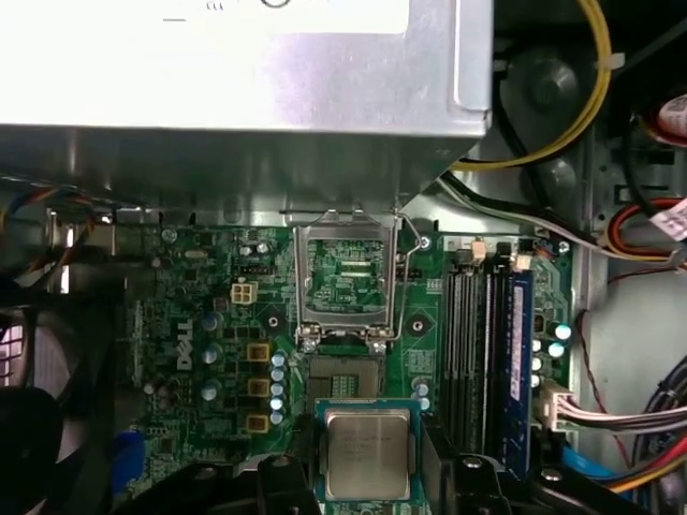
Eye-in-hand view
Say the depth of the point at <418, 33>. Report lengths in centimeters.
7.9
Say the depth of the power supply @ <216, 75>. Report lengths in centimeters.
7.9
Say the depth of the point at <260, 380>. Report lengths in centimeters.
21.4
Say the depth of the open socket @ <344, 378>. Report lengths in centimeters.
21.9
